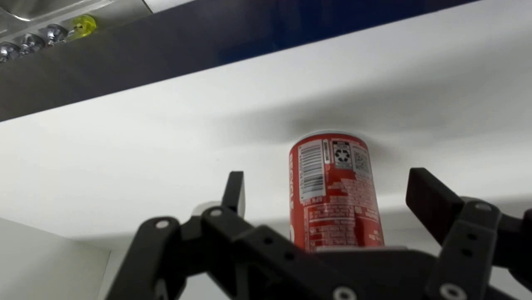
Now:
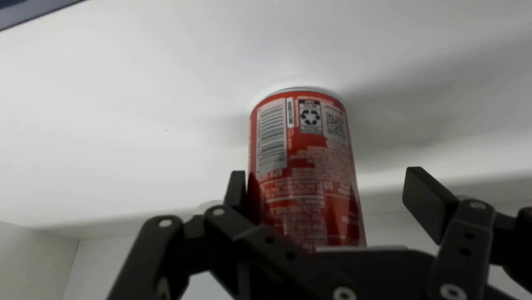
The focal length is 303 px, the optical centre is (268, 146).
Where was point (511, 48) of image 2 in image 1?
[501, 107]
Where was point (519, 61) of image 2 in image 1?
[508, 116]
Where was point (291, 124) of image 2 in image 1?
[328, 161]
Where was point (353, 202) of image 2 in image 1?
[376, 223]
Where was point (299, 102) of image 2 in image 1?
[333, 143]
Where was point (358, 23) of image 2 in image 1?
[384, 90]
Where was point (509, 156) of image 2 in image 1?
[505, 185]
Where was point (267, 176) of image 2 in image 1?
[309, 201]
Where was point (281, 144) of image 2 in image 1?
[320, 176]
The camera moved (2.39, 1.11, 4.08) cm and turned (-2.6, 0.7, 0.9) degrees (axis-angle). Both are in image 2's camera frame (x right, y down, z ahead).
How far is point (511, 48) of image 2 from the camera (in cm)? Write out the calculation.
In image 1: (501, 107)
Lens distortion: small
Without the rotation = (501, 107) rotated by (2.6, -0.7, -0.9) degrees = (496, 90)
Shift in y = 90 - 48 = 42 px
Pixels from centre = 90 - 146 = -56 px
Depth = (focal length * move down - pixels from centre * move ahead) / shift = (303 * 1.11 - (-56) * 4.08) / 42 = (336.33 - (-228.48)) / 42 = 564.81 / 42 = 13.4 cm
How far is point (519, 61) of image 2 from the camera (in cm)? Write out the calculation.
In image 1: (508, 116)
Lens distortion: small
Without the rotation = (508, 116) rotated by (2.6, -0.7, -0.9) degrees = (503, 99)
Shift in y = 99 - 61 = 38 px
Pixels from centre = 99 - 146 = -47 px
Depth = (focal length * move down - pixels from centre * move ahead) / shift = (303 * 1.11 - (-47) * 4.08) / 38 = (336.33 - (-191.76)) / 38 = 528.09 / 38 = 13.9 cm
